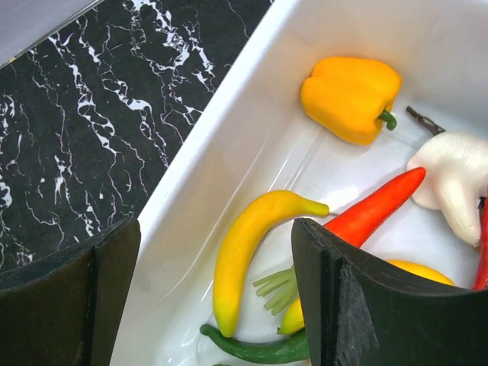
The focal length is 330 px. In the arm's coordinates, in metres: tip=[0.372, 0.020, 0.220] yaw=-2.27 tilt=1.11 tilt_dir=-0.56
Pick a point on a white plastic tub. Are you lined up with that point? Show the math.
White plastic tub: pixel (469, 49)
Spot straight below the gripper: (270, 243)
Gap right in the picture ≈ 0.163 m
Gap up in the picture ≈ 0.133 m
Picture right, in the arm's axes = (cos(yaw), sin(yaw)) = (cos(-2.27), sin(-2.27)) = (-0.644, -0.765)
Picture up, in the arm's axes = (-sin(yaw), cos(yaw)) = (0.765, -0.644)
Move = gap right × picture right + gap up × picture up = 0.163 × (-0.644, -0.765) + 0.133 × (0.765, -0.644) = (-0.003, -0.210) m
Target = tip + move = (0.372, 0.020) + (-0.003, -0.210) = (0.369, -0.190) m
Distance to move = √((-0.003)² + (-0.210)²) = 0.210 m
Lined up (within 0.02 m)? 0.210 ≥ 0.02, so no
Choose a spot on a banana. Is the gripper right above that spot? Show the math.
Banana: pixel (278, 206)
Spot straight below the gripper: (270, 243)
Gap right in the picture ≈ 0.012 m
Gap up in the picture ≈ 0.034 m
Picture right, in the arm's axes = (cos(yaw), sin(yaw)) = (cos(-2.27), sin(-2.27)) = (-0.644, -0.765)
Picture up, in the arm's axes = (-sin(yaw), cos(yaw)) = (0.765, -0.644)
Move = gap right × picture right + gap up × picture up = 0.012 × (-0.644, -0.765) + 0.034 × (0.765, -0.644) = (0.018, -0.031) m
Target = tip + move = (0.372, 0.020) + (0.018, -0.031) = (0.390, -0.011) m
Distance to move = √(0.018² + (-0.031)²) = 0.036 m
Lined up (within 0.02 m)? 0.036 ≥ 0.02, so no
